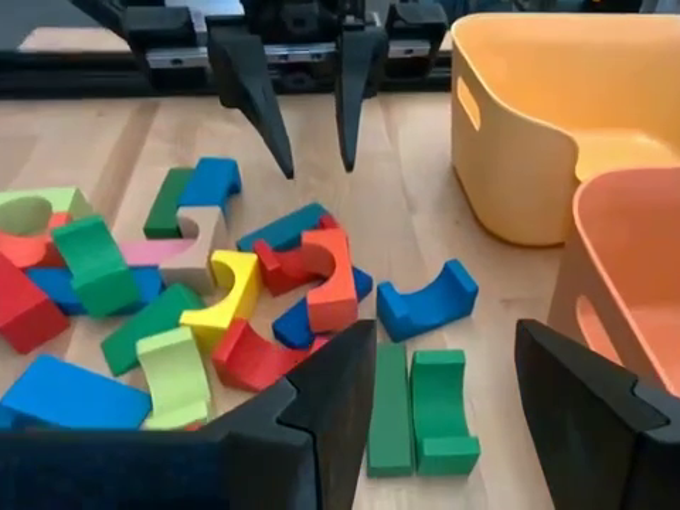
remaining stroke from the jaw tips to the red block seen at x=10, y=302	14.3 centimeters
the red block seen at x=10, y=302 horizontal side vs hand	Left
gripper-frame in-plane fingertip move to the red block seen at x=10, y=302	24.0 centimeters to the left / 6.4 centimeters down
